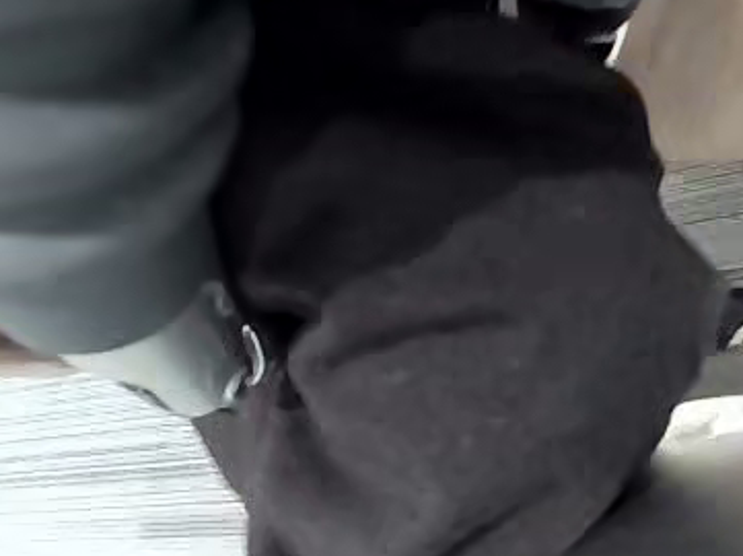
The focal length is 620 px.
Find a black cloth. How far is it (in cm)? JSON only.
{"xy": [476, 293], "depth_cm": 7.8}
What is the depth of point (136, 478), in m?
0.848
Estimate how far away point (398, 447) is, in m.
0.094
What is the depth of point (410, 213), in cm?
7.8
